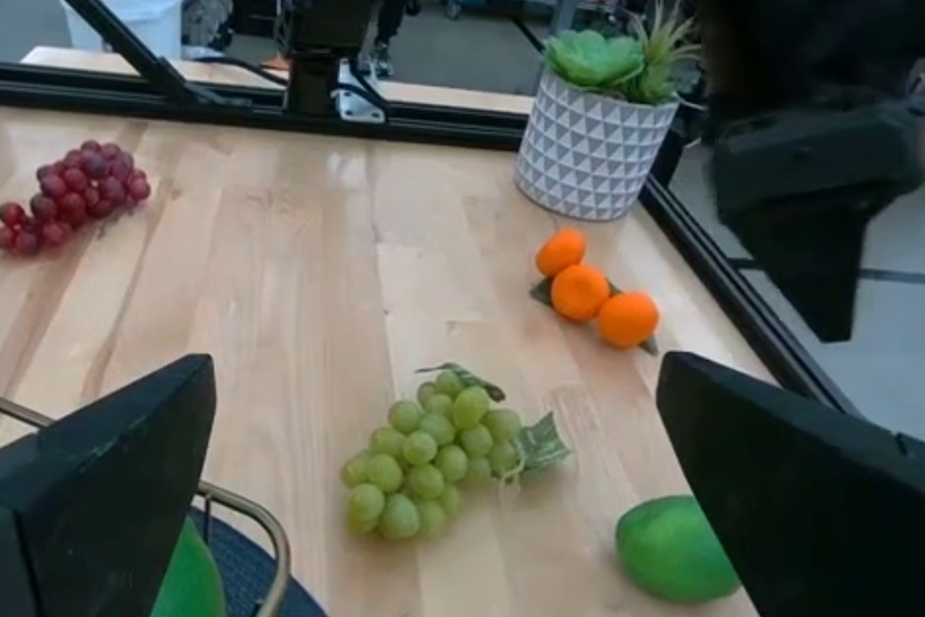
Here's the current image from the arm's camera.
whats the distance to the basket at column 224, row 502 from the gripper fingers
13 cm
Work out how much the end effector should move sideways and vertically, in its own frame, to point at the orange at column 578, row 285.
right 15 cm; down 13 cm
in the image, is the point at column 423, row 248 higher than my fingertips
yes
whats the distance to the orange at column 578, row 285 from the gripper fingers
41 cm
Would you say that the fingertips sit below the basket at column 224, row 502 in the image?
no
